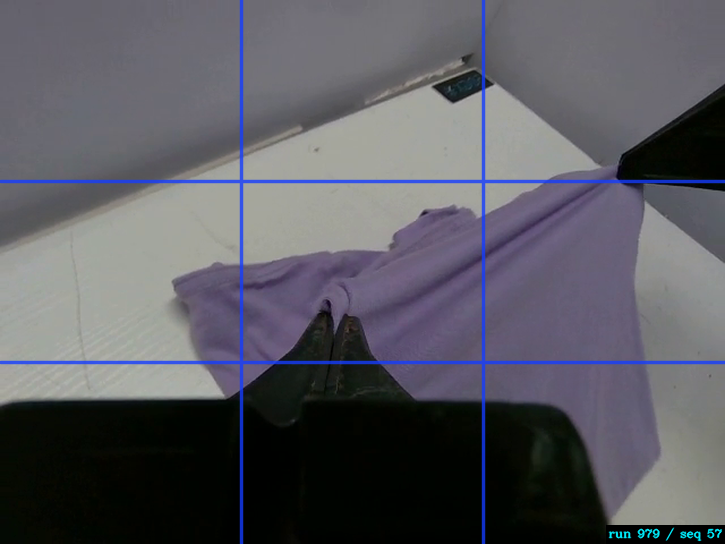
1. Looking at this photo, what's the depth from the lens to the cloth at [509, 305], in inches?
7.5
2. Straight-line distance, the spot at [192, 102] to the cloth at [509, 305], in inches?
9.6
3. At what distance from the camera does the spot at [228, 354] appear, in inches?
10.0
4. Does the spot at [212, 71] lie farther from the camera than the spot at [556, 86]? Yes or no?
no
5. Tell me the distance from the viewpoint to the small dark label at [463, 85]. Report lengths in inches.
21.4
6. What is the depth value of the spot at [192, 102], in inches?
11.7
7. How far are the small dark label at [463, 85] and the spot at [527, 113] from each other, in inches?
3.5
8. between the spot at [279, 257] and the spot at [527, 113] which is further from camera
spot at [527, 113]
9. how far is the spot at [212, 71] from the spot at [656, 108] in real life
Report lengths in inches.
20.4
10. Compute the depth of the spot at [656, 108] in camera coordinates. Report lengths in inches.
20.8
